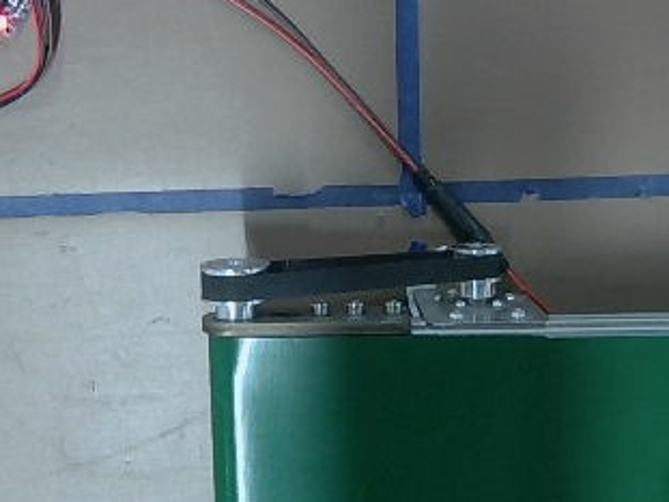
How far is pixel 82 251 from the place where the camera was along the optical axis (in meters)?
0.452

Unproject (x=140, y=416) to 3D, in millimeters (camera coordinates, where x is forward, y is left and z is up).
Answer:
(466, 91, -78)

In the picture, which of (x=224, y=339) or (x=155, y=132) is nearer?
(x=224, y=339)

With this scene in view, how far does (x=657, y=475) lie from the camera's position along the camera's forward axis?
1.306 feet

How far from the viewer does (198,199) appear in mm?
448

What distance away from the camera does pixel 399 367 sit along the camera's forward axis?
38.7 centimetres

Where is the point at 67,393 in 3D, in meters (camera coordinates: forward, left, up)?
(0.463, 0.125, -0.066)

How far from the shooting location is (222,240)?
452 mm

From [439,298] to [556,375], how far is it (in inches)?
2.18

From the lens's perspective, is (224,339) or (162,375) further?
(162,375)

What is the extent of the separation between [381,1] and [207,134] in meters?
0.096

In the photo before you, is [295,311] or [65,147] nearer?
[295,311]

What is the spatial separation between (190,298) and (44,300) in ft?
0.220

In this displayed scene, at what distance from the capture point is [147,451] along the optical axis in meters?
0.469

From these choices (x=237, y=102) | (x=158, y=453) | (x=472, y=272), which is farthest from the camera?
(x=158, y=453)

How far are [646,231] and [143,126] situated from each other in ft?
0.759

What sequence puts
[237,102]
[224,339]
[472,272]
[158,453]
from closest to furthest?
[224,339] → [472,272] → [237,102] → [158,453]

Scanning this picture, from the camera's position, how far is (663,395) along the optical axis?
0.393 metres

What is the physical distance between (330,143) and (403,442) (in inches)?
5.40

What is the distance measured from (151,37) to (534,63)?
6.62 inches

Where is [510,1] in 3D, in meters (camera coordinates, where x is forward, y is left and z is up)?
(0.436, -0.076, 0.108)

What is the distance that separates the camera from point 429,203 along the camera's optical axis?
0.450 metres

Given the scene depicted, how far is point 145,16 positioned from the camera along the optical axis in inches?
17.06
